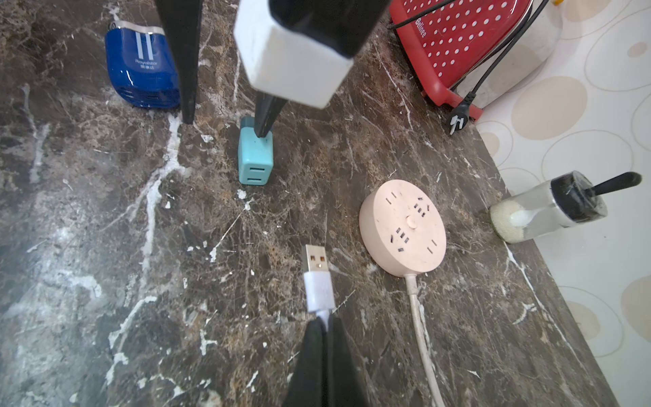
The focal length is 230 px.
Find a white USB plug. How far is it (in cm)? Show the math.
Location: (319, 294)
Edges: (313, 245), (323, 321)
Size in the image = √((323 - 313)² + (321 - 245)²) = 77 px
Physical size ≈ 3.2 cm
Distance = focal length · physical size / size in the image = 230 · 3.2 / 77 = 9.6 cm
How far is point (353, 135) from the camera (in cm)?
31.1
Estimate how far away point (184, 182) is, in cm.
19.7
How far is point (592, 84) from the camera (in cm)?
37.3
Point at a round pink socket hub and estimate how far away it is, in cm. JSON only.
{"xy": [401, 224], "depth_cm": 24.2}
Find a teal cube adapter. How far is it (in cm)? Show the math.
Location: (256, 147)
Edges: (238, 150), (272, 150)
Size in the image = 272 - 238 = 34 px
Physical size ≈ 2.8 cm
Distance = focal length · physical size / size in the image = 230 · 2.8 / 34 = 18.9 cm
